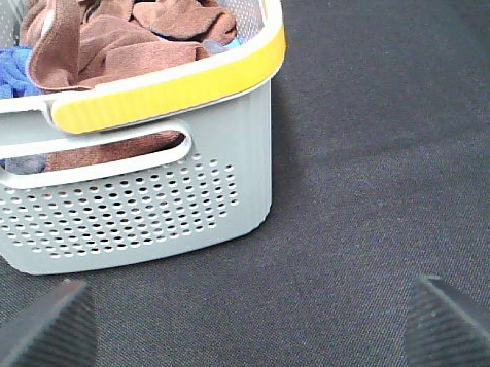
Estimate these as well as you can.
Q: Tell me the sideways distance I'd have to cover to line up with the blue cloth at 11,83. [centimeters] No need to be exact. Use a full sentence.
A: The lateral move that lines the hand up with the blue cloth at 11,83 is 22 cm to the left.
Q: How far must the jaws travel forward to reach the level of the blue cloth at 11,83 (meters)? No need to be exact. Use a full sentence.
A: Only counting the approach direction, the blue cloth at 11,83 is forward of the fingertip plane by 0.38 m.
